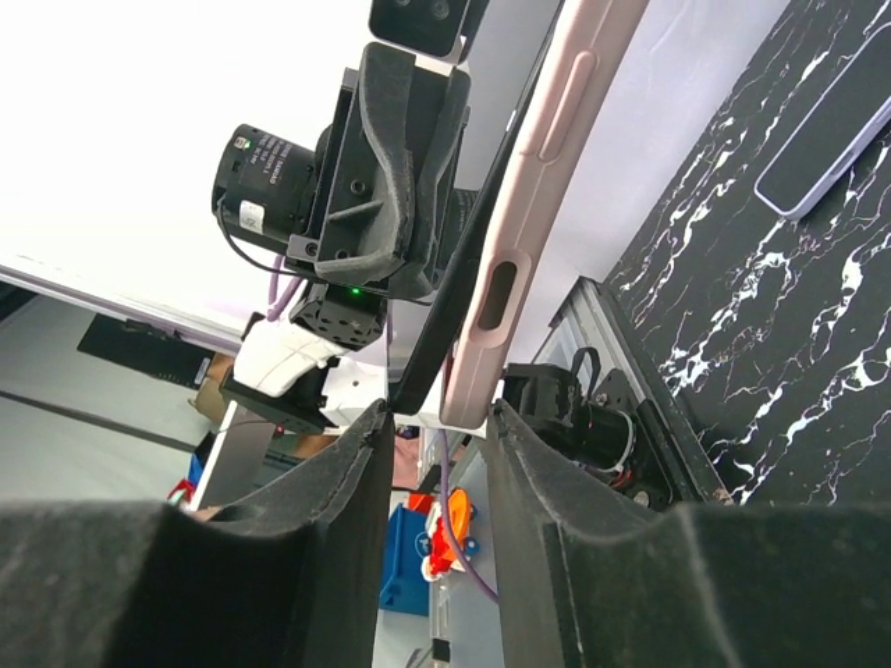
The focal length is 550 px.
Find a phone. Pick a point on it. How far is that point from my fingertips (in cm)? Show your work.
Where the fingertips would meet: pixel (440, 412), depth ≈ 14.9 cm
Phone: pixel (595, 28), depth ≈ 8.0 cm
Forward = object depth - fingertip depth = 8.0 - 14.9 = -6.9 cm
Right of the fingertips ≈ 2.3 cm
Down from the fingertips ≈ -6.6 cm
Total distance = √(forward² + right² + down²) = √((-6.9)² + 2.3² + (-6.6)²) = 9.8 cm
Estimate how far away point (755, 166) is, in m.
0.53
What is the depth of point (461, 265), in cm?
11.7
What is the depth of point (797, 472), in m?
0.37
